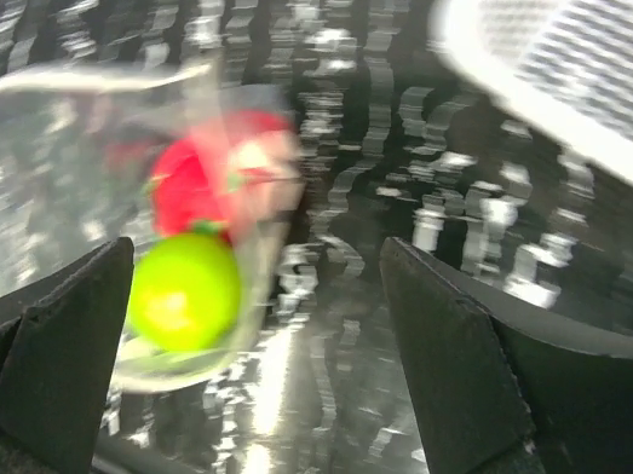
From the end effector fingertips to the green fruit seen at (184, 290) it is 6 inches.
